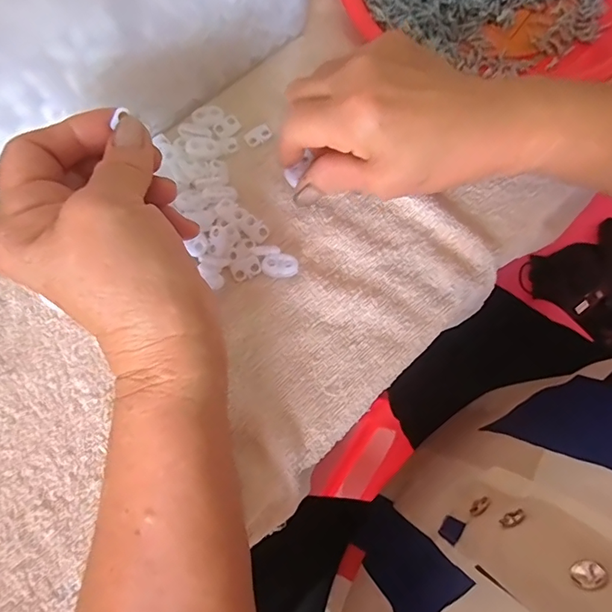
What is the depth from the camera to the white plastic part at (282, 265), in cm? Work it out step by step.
Opposite edges: (261, 265), (298, 265)
Physical span across the line of sight ~ 2.3 cm
Span in the image = 298 - 261 = 37 px
Focal length ~ 470 px
Distance from the camera = focal length * physical span / span in the image = 470 * 2.3 / 37 = 29.2 cm
